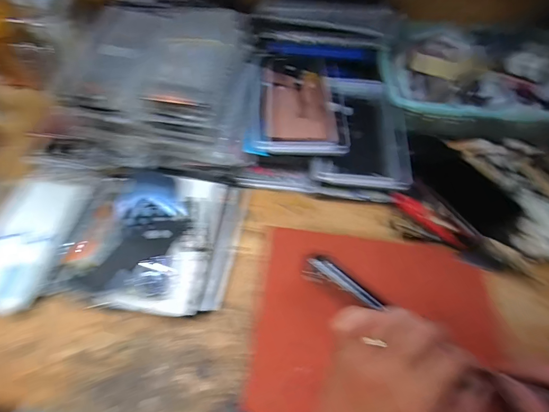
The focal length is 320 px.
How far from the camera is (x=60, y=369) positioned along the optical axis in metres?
0.303

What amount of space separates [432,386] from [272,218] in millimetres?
243

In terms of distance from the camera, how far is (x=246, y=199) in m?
0.414

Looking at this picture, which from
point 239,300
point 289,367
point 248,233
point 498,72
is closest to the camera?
point 289,367

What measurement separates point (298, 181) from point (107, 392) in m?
0.320

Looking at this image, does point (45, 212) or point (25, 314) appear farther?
point (45, 212)

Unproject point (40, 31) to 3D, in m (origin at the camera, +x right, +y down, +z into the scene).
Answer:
(-0.341, -0.254, 0.429)

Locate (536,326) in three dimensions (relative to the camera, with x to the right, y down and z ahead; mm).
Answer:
(267, 124, 362)

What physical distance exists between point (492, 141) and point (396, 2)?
22.6 cm

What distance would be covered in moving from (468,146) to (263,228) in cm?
29.1

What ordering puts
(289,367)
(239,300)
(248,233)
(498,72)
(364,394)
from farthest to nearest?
(498,72) → (248,233) → (239,300) → (289,367) → (364,394)

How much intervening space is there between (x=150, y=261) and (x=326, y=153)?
0.243 metres

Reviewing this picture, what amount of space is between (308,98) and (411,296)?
27.3 centimetres

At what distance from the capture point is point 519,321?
0.363 m

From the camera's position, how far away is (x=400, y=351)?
24.1 cm

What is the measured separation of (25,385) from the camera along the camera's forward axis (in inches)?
11.42

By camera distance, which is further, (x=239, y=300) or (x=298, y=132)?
(x=298, y=132)

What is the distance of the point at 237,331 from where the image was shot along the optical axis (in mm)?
338

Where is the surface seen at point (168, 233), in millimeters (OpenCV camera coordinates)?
(-124, 31, 356)

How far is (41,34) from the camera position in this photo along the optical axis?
43.1 cm

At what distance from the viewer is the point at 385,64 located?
0.457 m

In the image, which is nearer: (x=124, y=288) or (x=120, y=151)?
(x=124, y=288)

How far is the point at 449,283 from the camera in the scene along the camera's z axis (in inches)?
14.95
